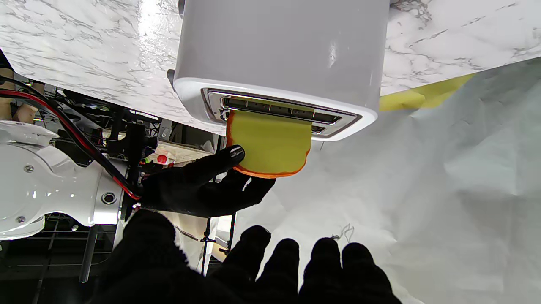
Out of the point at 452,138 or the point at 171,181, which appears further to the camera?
the point at 452,138

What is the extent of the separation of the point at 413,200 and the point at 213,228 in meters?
1.18

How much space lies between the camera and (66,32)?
0.44m

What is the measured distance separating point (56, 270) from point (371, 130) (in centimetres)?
632.8

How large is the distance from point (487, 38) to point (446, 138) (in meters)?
0.45

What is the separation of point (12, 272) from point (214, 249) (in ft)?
17.51

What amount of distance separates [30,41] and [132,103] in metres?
0.32

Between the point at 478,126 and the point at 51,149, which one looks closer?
the point at 51,149

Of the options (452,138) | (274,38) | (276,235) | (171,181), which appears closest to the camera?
(274,38)

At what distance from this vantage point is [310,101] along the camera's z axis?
0.722ft

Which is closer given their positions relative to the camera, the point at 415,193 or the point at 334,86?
the point at 334,86

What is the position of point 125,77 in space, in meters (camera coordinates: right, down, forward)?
(-0.370, -0.222, 0.609)

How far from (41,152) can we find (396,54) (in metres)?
0.49

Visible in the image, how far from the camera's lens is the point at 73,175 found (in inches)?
8.69

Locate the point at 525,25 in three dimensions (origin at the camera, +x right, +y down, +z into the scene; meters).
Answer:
(0.336, -0.177, 0.289)

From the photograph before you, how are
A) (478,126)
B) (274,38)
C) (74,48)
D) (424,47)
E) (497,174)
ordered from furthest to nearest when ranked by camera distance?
(478,126) > (497,174) > (74,48) > (424,47) > (274,38)

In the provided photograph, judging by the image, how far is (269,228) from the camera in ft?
3.19

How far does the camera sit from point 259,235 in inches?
4.56

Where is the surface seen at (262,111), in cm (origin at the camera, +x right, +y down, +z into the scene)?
(-0.4, -5.7, 26.6)

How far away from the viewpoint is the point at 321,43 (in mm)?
219

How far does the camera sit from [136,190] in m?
0.25

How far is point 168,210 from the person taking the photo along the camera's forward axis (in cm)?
27.2

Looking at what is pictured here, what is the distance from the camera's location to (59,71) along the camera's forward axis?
61.5 centimetres
